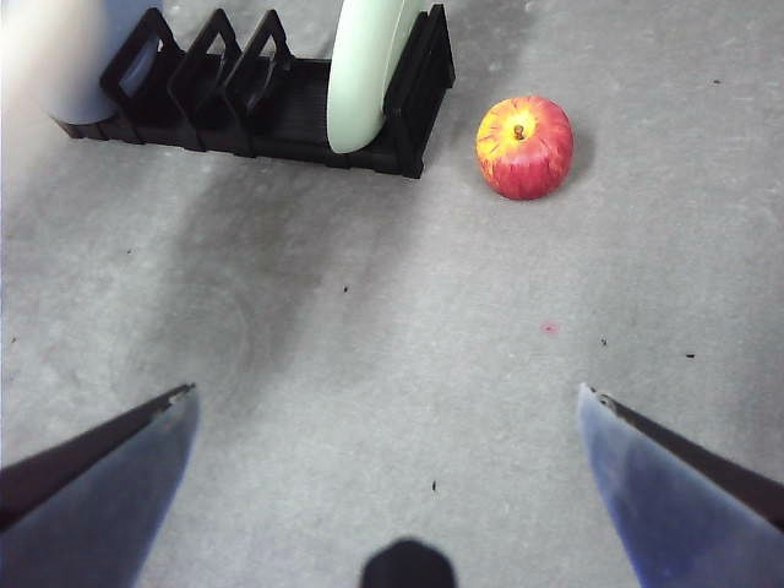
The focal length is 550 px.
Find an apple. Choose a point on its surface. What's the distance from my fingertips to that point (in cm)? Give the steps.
Where the fingertips would meet: at (401, 398), depth ≈ 13.4 cm
Apple: at (523, 135), depth ≈ 39.4 cm
Forward = object depth − fingertip depth = 39.4 − 13.4 = 26.0 cm
Right of the fingertips ≈ 8.7 cm
Down from the fingertips ≈ -13.8 cm
Distance = √(forward² + right² + down²) = √(26.0² + 8.7² + (-13.8)²) = 30.7 cm
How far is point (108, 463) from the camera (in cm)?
9.1
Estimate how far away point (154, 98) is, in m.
0.565
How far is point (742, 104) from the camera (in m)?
0.435
